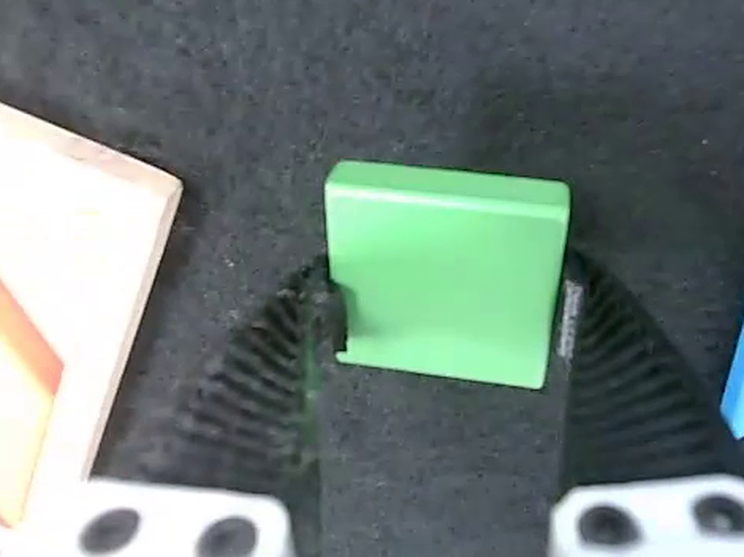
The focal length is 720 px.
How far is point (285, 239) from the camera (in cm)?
15.2
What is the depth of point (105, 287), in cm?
15.5
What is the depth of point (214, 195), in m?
0.148
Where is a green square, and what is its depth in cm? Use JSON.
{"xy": [445, 260], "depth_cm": 11.9}
